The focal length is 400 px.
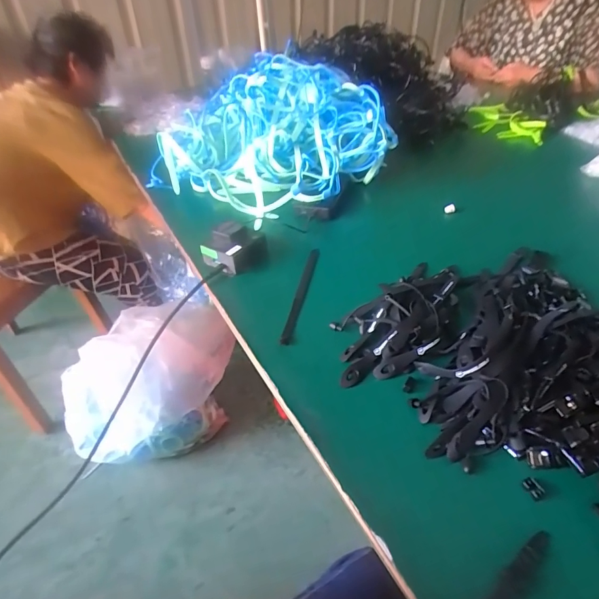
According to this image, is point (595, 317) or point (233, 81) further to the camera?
point (233, 81)

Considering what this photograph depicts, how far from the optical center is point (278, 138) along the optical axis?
0.784 metres

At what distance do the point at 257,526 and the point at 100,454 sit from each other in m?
0.442

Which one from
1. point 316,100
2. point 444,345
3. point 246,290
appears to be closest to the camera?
point 444,345

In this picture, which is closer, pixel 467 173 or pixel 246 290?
pixel 246 290

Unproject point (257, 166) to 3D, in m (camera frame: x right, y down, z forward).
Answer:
(-0.082, -0.257, 0.780)

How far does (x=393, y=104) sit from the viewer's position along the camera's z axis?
3.945ft

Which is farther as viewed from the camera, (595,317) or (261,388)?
(261,388)

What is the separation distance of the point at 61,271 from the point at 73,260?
0.054 meters

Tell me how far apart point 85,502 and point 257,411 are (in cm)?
52.0

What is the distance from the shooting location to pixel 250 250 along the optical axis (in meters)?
0.611

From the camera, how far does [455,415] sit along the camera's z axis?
0.387 meters

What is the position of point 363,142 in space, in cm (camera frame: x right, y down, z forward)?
(12.5, -30.6, 78.7)

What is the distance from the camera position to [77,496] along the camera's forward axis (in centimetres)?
107.5

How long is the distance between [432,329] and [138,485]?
989 mm

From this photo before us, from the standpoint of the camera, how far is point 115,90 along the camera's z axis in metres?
1.509

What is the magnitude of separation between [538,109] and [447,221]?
0.595 metres

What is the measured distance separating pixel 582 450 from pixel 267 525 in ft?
2.900

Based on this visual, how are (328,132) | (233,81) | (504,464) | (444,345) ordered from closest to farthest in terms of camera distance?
(504,464), (444,345), (328,132), (233,81)

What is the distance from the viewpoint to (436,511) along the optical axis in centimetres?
34.5

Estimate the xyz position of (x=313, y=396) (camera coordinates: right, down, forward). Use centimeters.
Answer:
(1.5, 10.2, 42.5)

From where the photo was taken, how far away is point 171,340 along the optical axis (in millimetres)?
1129

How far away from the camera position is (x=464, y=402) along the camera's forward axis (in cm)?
39.4
